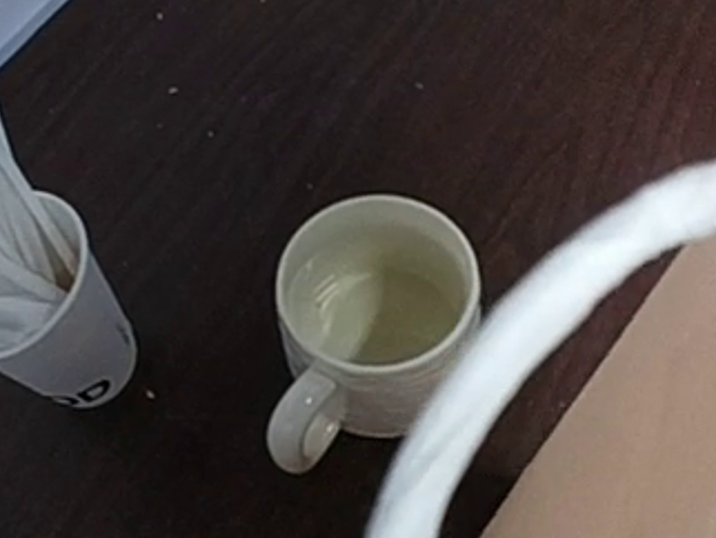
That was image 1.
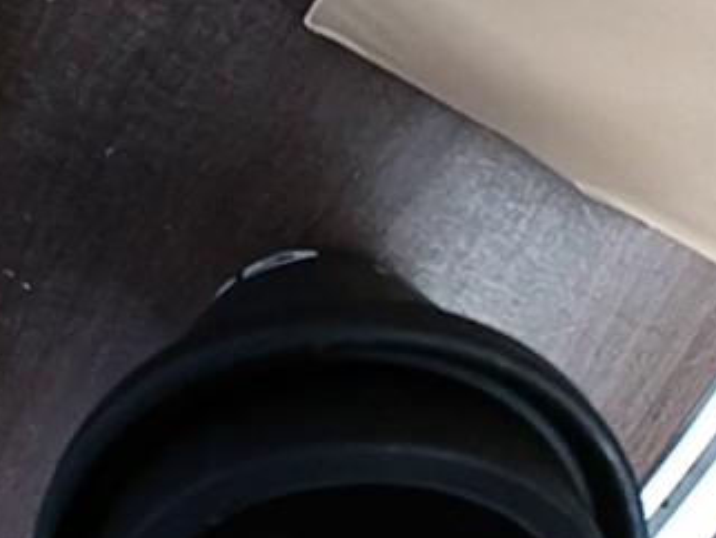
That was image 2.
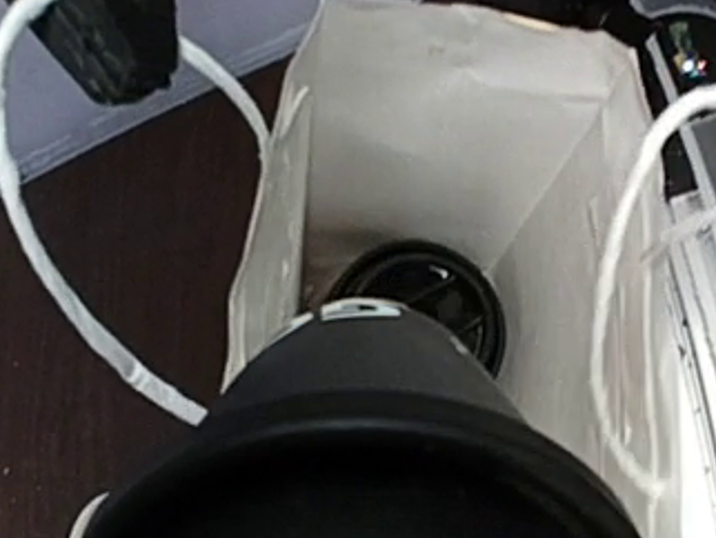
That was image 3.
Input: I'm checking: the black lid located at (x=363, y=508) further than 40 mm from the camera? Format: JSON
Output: {"answer": true}
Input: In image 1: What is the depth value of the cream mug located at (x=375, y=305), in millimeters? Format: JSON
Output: {"answer_mm": 413}
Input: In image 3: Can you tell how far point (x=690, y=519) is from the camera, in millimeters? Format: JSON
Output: {"answer_mm": 372}
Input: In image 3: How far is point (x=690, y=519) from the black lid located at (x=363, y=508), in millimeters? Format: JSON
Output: {"answer_mm": 368}
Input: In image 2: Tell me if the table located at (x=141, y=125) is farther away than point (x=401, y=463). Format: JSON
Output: {"answer": true}
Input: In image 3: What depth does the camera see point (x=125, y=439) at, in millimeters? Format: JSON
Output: {"answer_mm": 577}
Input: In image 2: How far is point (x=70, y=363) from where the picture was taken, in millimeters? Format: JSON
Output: {"answer_mm": 196}
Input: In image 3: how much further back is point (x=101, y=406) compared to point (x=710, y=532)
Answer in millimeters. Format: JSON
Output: {"answer_mm": 239}
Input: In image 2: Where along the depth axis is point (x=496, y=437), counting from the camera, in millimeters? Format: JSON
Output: {"answer_mm": 88}
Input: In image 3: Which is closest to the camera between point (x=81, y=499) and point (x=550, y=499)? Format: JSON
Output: {"answer": "point (x=550, y=499)"}
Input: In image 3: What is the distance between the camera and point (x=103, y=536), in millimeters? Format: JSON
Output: {"answer_mm": 83}
